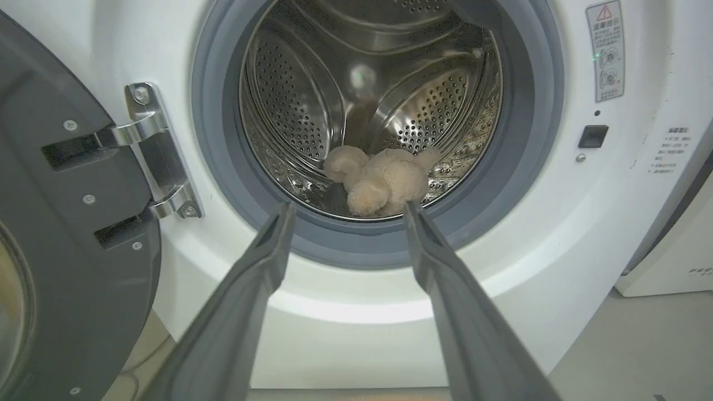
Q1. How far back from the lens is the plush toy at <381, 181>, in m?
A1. 0.489 m

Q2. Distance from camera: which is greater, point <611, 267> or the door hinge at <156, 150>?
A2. point <611, 267>

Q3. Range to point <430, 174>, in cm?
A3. 53.0 cm

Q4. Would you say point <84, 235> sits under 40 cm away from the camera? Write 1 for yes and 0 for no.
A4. 1

